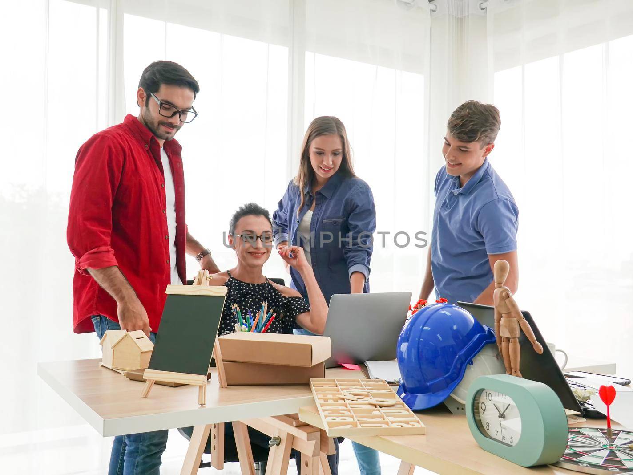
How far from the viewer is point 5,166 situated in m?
2.52

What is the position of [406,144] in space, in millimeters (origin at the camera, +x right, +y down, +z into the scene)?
(577, -597, 3722)

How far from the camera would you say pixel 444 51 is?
3.85m

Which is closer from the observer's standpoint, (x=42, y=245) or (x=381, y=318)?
(x=381, y=318)

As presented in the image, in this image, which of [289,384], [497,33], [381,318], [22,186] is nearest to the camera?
[289,384]

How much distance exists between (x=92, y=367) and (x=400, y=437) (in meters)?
0.87

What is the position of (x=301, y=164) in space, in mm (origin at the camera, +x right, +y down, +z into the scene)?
(-59, -292, 2337)

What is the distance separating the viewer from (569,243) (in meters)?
3.32

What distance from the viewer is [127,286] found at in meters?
1.61

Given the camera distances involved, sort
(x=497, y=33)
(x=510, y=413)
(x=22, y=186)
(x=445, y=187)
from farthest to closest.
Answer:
(x=497, y=33) → (x=22, y=186) → (x=445, y=187) → (x=510, y=413)

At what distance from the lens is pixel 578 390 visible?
1236mm

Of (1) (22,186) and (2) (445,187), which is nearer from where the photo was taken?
(2) (445,187)

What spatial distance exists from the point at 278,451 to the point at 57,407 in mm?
1708

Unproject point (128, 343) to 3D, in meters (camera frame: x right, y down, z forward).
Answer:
(-0.45, 0.25, 1.40)

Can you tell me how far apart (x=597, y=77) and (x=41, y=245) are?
2.96 m

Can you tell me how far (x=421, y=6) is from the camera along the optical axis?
373 centimetres

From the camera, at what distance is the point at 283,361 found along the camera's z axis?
1.29 metres

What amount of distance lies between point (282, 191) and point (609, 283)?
73.1 inches

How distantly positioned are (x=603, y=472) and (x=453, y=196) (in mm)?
1310

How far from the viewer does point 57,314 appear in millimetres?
2647

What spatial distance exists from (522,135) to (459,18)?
3.12 ft

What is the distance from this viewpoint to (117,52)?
273cm
